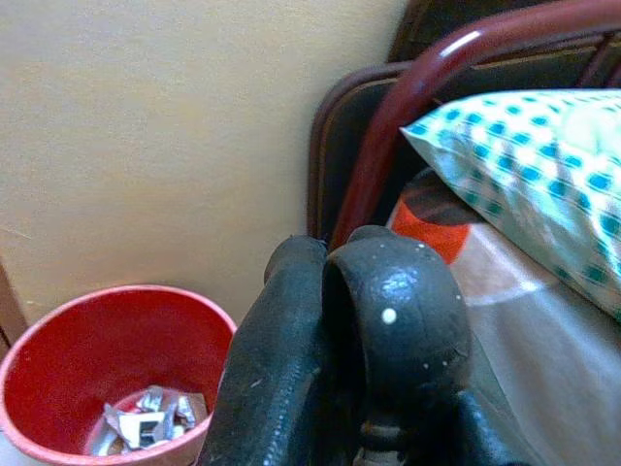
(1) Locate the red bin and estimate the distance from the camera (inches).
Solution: (x=107, y=358), 24.2 inches
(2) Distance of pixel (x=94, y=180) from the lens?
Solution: about 18.7 inches
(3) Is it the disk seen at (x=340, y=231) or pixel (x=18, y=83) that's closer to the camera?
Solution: can't see any disk
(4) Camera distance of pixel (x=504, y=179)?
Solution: about 14.9 inches
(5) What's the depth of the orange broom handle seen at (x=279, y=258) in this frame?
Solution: orange broom handle not found
